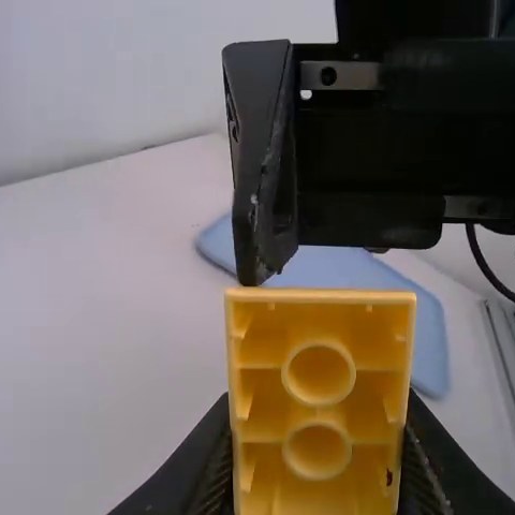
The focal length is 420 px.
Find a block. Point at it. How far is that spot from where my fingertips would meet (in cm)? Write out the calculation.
Where the fingertips would meet: pixel (316, 413), depth ≈ 9.5 cm
Block: pixel (321, 402), depth ≈ 7.4 cm
Forward = object depth - fingertip depth = 7.4 - 9.5 = -2.1 cm
Right of the fingertips ≈ 0.1 cm
Down from the fingertips ≈ -1.0 cm
Distance = sqrt(forward^2 + right^2 + down^2) = sqrt((-2.1)^2 + 0.1^2 + (-1.0)^2) = 2.3 cm
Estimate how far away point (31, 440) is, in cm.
26.6
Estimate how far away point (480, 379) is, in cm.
62.8
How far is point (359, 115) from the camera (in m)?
0.14
